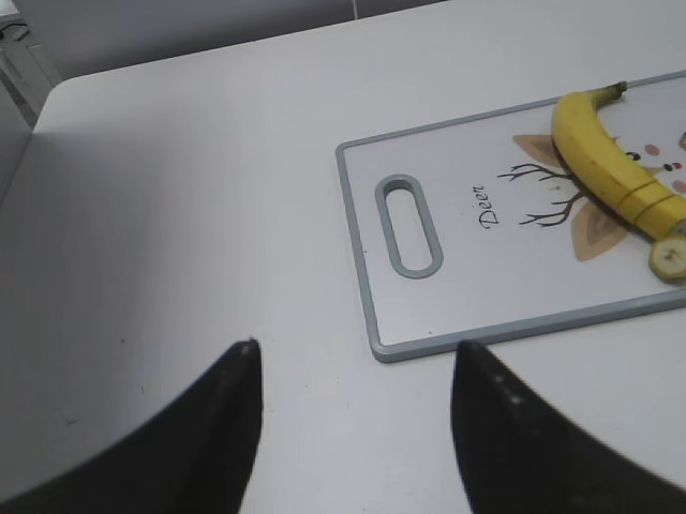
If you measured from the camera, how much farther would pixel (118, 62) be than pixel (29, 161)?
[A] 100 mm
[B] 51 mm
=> A
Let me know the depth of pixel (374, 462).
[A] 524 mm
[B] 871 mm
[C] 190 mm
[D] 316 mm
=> D
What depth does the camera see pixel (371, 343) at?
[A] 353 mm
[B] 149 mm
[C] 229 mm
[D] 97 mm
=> A
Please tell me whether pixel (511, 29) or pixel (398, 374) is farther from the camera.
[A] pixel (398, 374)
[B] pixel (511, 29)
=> B
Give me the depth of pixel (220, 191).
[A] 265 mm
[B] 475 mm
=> B
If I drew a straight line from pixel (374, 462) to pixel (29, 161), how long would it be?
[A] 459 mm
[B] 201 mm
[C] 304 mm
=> A
